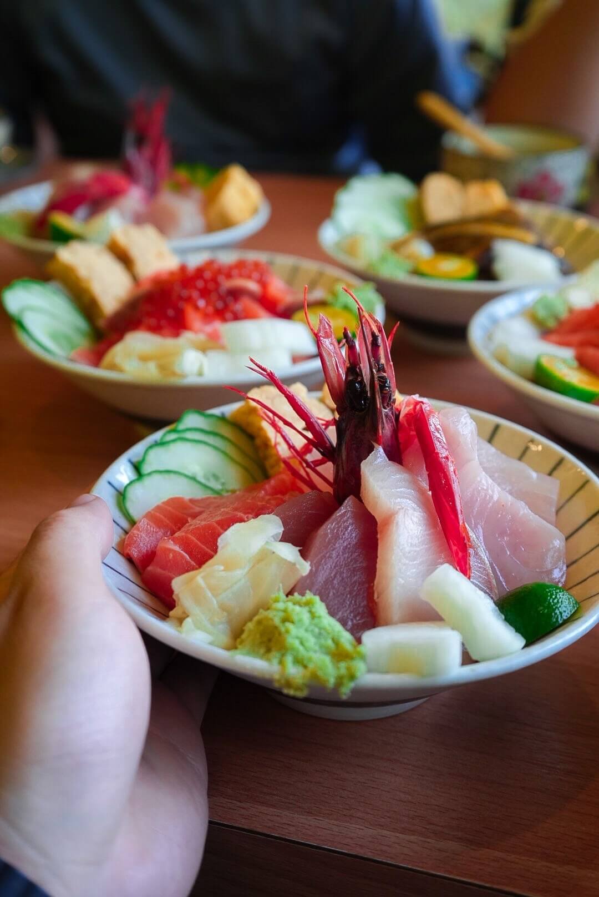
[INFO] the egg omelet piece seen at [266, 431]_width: 0.035 m
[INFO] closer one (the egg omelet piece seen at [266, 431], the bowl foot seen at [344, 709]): the bowl foot
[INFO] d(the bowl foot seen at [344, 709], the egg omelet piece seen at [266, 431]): 0.136 m
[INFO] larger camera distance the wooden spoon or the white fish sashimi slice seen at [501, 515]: the wooden spoon
